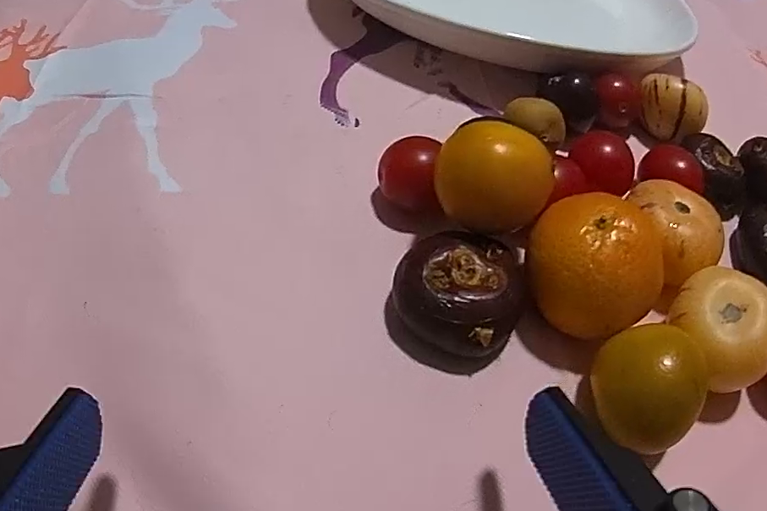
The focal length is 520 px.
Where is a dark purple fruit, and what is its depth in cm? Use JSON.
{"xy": [457, 289], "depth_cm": 14.7}
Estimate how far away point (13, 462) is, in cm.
7.6
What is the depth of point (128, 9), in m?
0.322
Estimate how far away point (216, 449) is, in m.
0.139
